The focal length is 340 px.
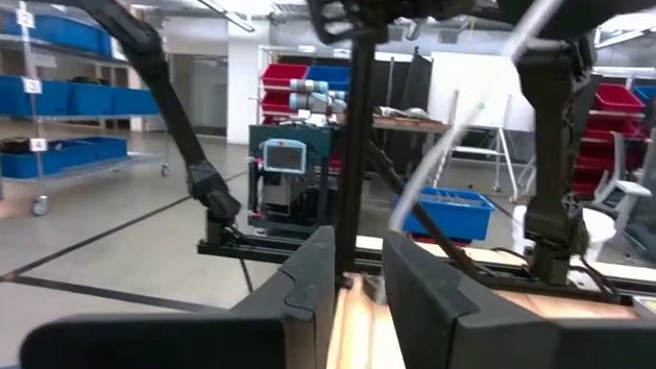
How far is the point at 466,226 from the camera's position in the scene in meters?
1.914

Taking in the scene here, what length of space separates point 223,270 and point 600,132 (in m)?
4.212

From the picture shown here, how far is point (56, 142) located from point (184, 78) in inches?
113.89

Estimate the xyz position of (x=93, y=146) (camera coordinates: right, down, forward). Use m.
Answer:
(-2.395, -0.389, 3.413)

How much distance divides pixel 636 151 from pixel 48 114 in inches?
200.42

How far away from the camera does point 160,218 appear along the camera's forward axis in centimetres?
286.2

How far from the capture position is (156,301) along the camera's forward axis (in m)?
1.715

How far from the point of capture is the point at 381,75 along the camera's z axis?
14.312 ft

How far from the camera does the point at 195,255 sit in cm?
222.7

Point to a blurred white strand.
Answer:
(418, 181)

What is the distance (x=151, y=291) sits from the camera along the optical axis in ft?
5.928

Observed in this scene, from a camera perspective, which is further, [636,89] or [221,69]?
[221,69]

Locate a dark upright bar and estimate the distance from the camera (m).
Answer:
[357, 131], 0.549 m

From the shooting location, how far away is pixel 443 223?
6.381 ft

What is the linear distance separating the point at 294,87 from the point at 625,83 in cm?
421.8

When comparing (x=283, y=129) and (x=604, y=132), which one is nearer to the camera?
(x=283, y=129)

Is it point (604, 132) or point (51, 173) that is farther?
point (604, 132)

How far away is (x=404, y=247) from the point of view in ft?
0.290

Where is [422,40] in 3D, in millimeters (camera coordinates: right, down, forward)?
(1430, -2178, 5066)
